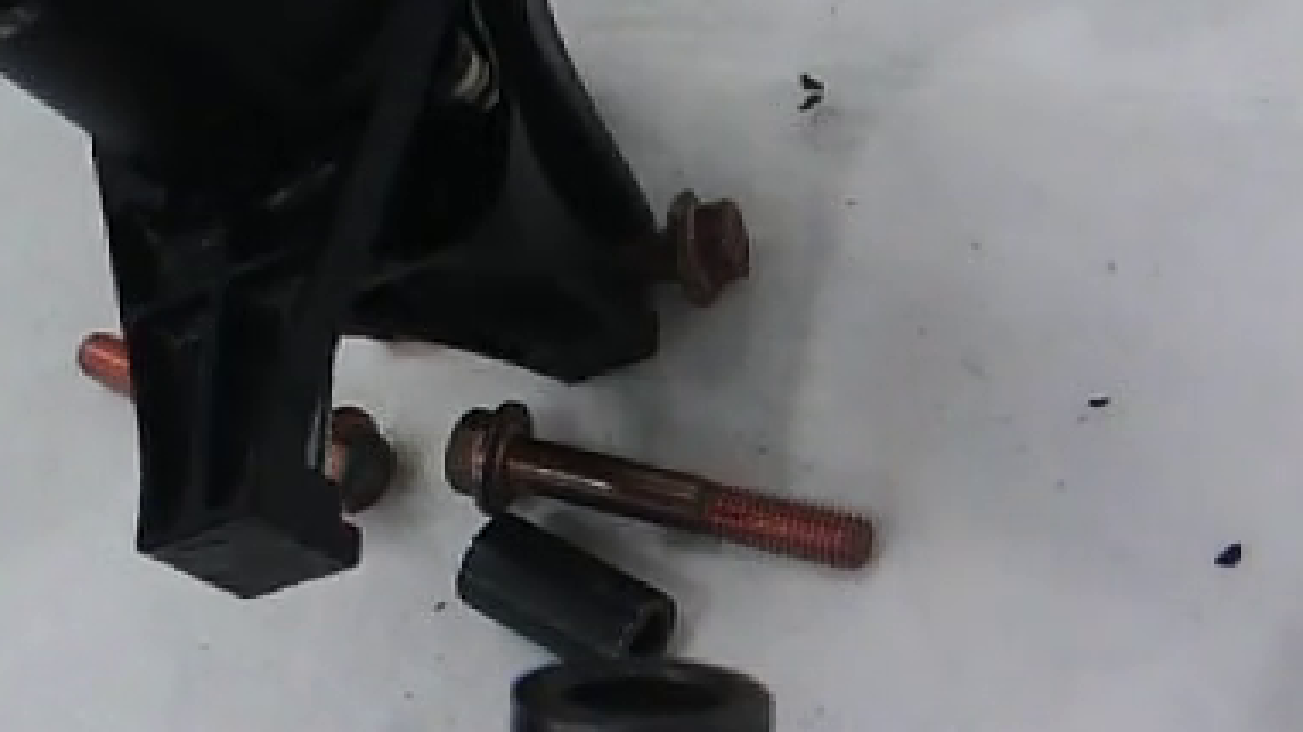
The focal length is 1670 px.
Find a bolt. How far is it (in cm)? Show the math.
Pixel: (501, 463)
Edge pixels: (450, 449), (866, 517)
Apparent size = √((866 − 450)² + (517 − 449)²) = 422 px
Physical size ≈ 7.2 cm
Depth = focal length × physical size / apparent size = 1670 × 7.2 / 422 = 28.5 cm
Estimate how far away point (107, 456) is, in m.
0.33
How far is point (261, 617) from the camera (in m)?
0.31
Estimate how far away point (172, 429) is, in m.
0.20
